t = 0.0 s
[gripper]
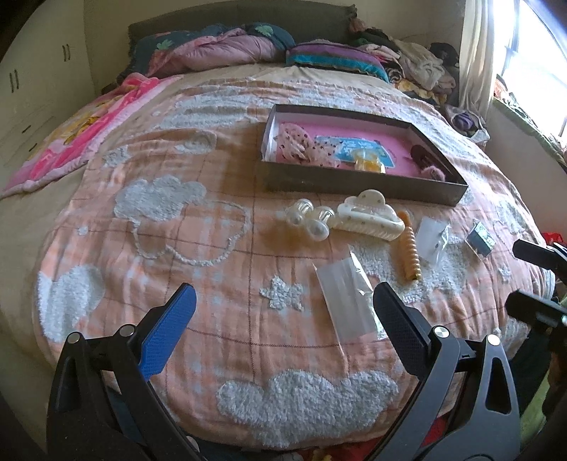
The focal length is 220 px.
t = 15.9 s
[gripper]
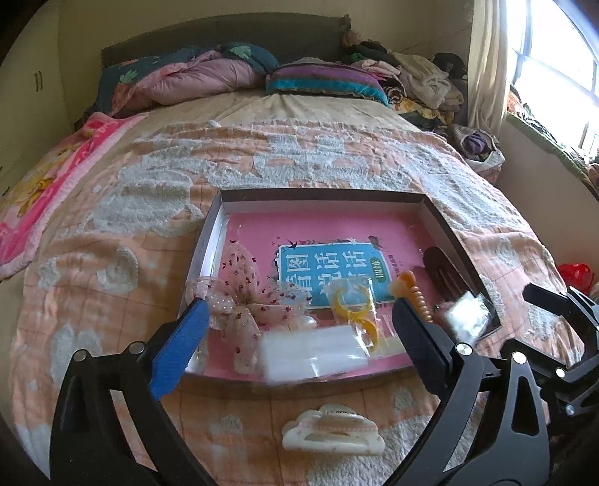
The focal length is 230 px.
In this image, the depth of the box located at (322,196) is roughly 30.3cm.
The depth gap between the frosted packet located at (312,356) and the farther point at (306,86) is 75.5cm.
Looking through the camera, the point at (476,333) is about 14.5cm away.
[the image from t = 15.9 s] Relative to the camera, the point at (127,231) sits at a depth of 26.7cm.
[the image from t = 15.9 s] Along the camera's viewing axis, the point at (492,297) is 21.5cm out.
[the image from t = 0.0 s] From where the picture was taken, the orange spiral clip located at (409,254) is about 19.4cm away.
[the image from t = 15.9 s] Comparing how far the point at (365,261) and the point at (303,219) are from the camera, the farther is the point at (303,219).
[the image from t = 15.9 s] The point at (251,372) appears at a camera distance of 16.2cm.
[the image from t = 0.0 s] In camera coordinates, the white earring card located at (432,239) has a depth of 21.8cm.
